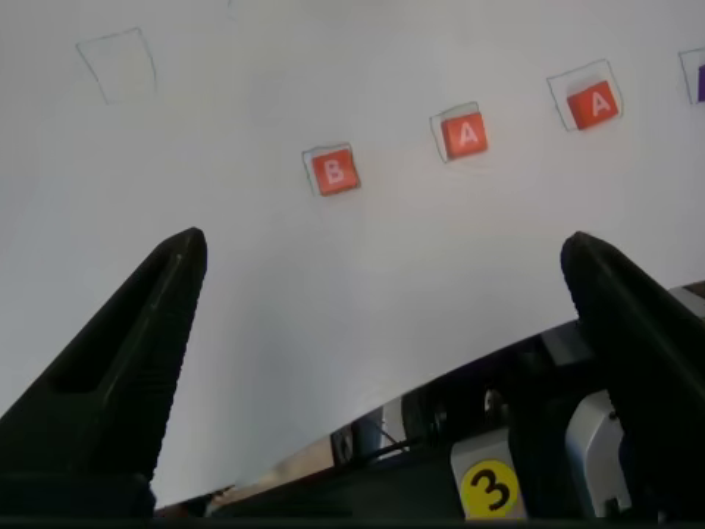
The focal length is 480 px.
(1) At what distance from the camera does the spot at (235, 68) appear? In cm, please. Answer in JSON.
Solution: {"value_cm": 37.2}
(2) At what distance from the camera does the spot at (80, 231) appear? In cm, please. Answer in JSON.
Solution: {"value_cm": 36.8}
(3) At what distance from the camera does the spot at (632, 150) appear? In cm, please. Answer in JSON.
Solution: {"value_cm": 41.4}
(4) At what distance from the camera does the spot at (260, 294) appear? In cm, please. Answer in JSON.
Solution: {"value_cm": 38.6}
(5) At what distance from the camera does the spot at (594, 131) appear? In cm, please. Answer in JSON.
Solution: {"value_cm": 40.9}
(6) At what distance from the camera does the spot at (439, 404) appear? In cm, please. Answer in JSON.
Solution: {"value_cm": 41.6}
